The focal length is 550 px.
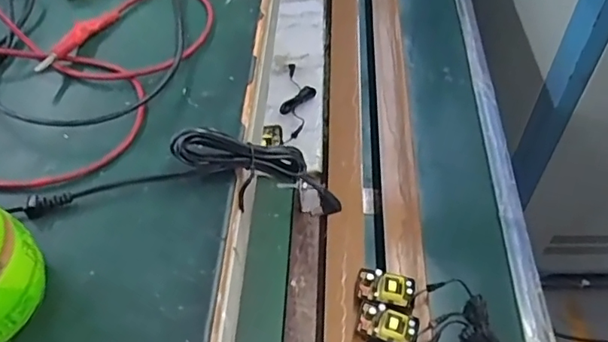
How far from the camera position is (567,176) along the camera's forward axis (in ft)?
4.182

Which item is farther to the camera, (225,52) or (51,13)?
(51,13)

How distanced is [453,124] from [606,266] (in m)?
0.881

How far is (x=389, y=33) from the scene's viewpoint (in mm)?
1088

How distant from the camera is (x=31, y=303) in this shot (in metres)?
0.242

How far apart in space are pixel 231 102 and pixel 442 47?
2.818ft

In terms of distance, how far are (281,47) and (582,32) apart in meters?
0.591

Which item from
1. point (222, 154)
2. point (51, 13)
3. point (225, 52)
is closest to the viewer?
point (222, 154)

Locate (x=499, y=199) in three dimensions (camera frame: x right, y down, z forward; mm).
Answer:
(303, 44, 848)

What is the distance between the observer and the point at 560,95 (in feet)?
3.363

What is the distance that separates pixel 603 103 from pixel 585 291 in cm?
75.8

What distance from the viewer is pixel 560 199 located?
1.331 meters

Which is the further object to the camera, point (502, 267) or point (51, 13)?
point (502, 267)

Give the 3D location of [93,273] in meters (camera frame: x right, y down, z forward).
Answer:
(-0.103, 0.050, 0.267)

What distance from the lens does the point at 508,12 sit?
1.282 m

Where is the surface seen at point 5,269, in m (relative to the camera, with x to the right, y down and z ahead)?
(-0.123, 0.040, 0.225)

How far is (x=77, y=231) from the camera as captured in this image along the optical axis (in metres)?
0.286

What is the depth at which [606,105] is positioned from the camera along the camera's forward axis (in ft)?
3.615

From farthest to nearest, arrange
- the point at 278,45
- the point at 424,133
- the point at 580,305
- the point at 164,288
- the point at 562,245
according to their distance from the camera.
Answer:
the point at 580,305
the point at 562,245
the point at 278,45
the point at 424,133
the point at 164,288

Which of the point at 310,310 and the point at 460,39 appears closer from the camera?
the point at 310,310

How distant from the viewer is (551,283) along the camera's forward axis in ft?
5.327

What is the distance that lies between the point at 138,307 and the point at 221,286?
0.039 m

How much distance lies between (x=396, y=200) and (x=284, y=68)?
37.9 centimetres
